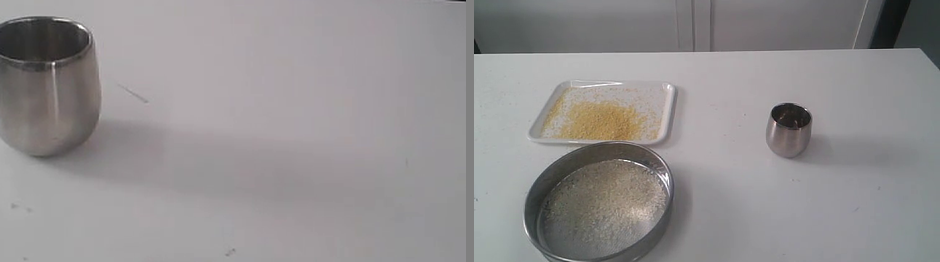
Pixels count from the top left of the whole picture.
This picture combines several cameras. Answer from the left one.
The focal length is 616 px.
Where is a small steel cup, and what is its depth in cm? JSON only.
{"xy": [43, 87], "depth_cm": 36.9}
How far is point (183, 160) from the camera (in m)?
0.42
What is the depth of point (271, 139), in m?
0.45
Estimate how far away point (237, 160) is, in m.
0.43
